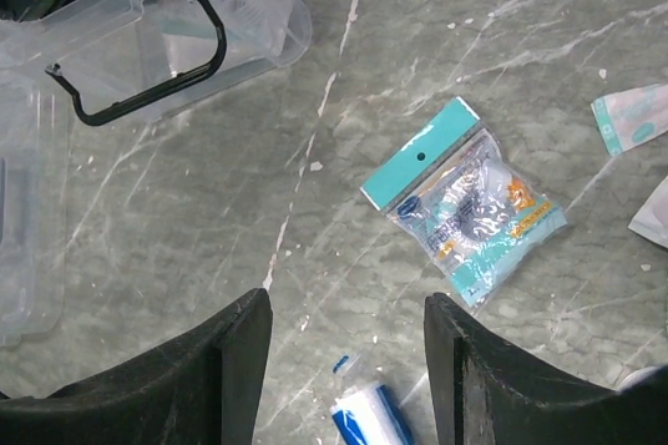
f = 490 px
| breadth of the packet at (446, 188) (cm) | 6.5 |
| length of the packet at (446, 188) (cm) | 9.5 |
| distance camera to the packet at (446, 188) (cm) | 28.0 |
